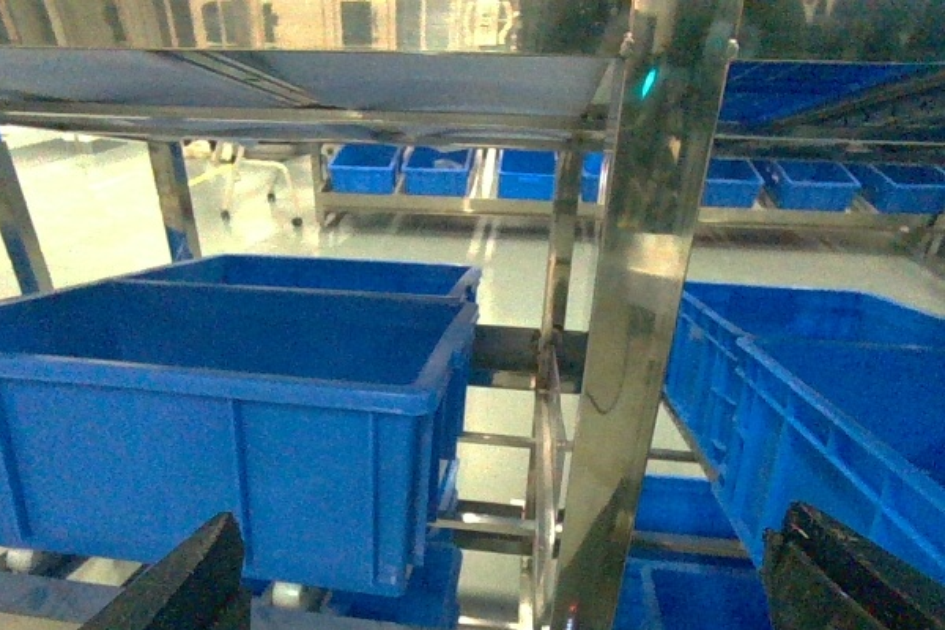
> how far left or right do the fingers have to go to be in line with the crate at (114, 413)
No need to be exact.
Left 25 cm
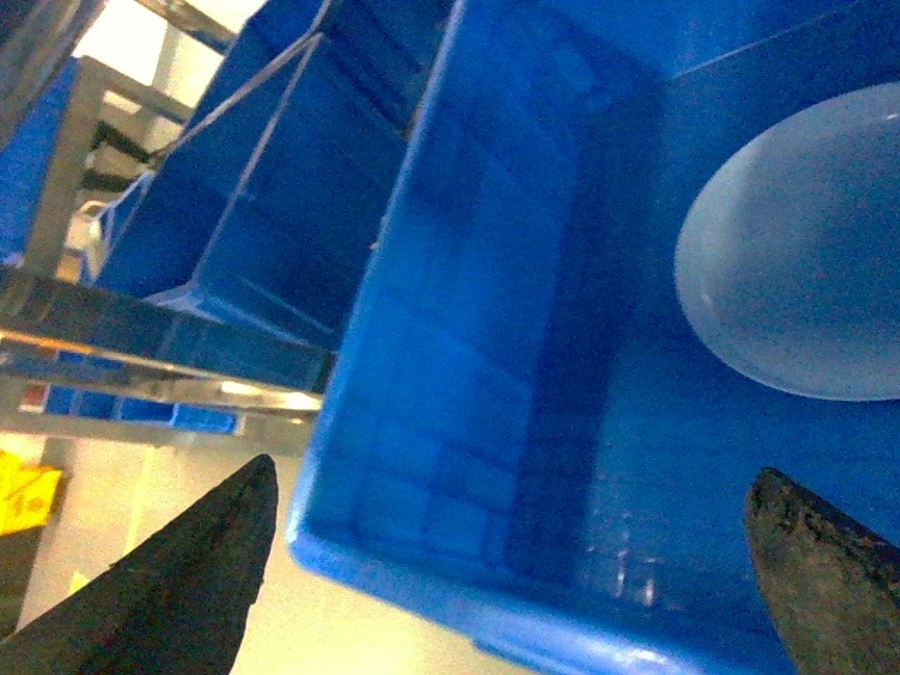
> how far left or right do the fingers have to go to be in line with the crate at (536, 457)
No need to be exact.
Right 4 cm
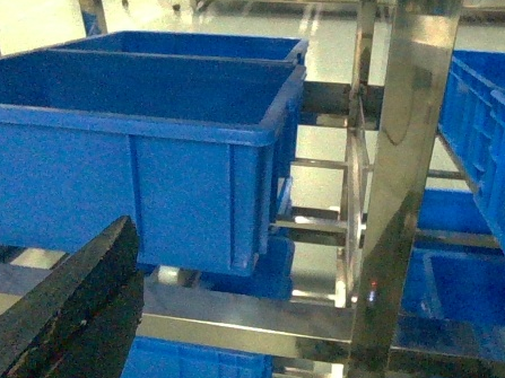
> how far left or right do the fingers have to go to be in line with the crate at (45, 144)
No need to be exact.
Left 25 cm
